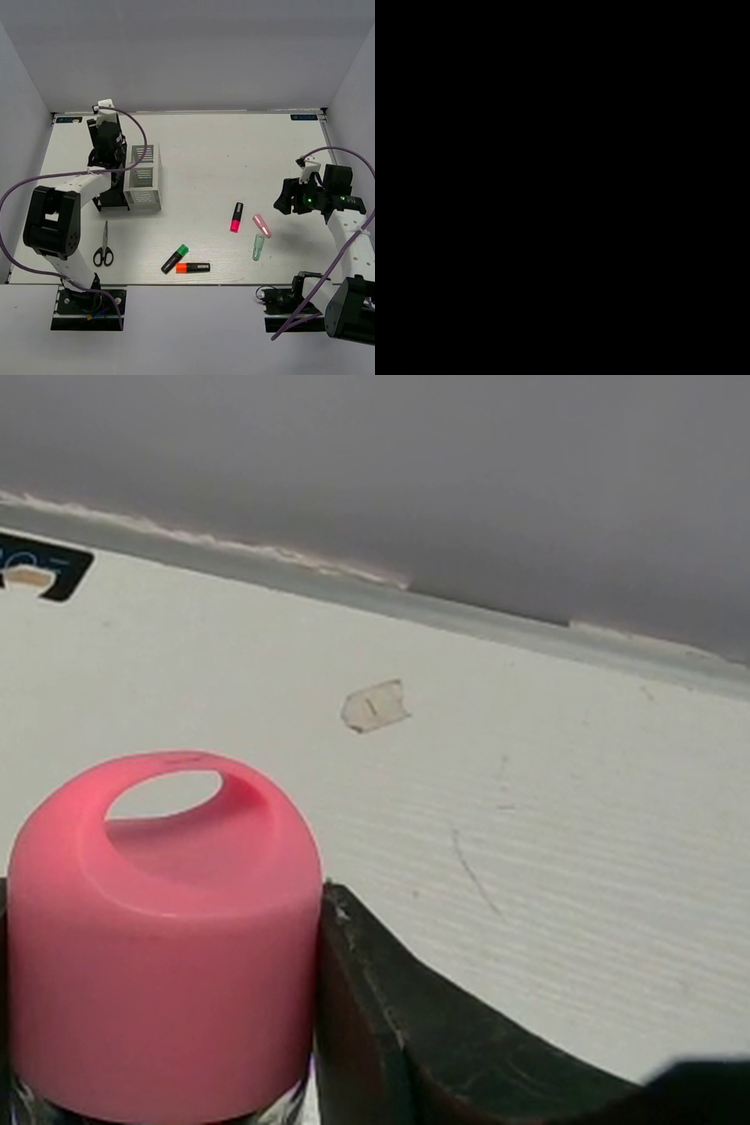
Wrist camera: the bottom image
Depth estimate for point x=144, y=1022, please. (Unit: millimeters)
It's 112 millimeters away.

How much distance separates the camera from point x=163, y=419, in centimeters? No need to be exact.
It's 43 centimeters away.

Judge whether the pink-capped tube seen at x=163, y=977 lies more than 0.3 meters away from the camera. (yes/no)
no

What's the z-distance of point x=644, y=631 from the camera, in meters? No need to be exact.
I'd estimate 0.46 meters.

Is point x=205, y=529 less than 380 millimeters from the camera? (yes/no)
no

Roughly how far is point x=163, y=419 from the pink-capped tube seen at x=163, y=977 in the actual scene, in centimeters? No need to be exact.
They're about 38 centimeters apart.

